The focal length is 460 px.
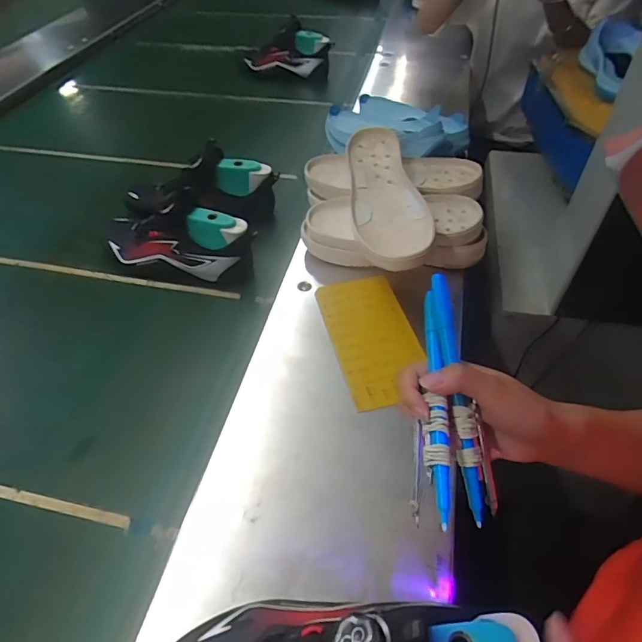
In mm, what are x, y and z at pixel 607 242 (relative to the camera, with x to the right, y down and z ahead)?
(333, -91, 533)

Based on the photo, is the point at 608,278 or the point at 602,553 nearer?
the point at 602,553

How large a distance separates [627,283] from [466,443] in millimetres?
406

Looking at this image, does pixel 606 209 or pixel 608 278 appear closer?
pixel 606 209

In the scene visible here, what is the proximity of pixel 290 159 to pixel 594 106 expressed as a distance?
709 mm

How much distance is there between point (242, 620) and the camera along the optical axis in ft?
1.096

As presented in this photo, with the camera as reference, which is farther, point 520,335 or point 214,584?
point 520,335

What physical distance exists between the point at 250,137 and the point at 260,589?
100.2 cm

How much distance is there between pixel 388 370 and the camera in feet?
1.667

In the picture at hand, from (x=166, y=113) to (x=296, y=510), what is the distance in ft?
3.342

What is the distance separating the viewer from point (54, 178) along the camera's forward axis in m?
0.824

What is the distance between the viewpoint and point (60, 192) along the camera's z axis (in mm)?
806

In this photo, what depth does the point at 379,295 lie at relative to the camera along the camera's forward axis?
0.580m

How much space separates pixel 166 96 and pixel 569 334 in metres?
0.966

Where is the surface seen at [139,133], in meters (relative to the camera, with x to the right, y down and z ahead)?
(-0.526, -0.541, 1.327)

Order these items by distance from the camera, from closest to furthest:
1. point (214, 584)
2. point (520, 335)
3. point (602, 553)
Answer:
point (214, 584), point (602, 553), point (520, 335)

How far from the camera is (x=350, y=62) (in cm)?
109.3

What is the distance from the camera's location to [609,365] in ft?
2.035

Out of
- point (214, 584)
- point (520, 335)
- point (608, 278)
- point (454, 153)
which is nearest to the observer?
point (214, 584)

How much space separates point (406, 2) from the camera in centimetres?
130.0

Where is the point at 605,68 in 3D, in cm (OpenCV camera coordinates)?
(43.3, -38.4, 69.9)

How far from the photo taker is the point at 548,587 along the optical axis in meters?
0.472

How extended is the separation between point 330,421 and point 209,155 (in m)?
0.440
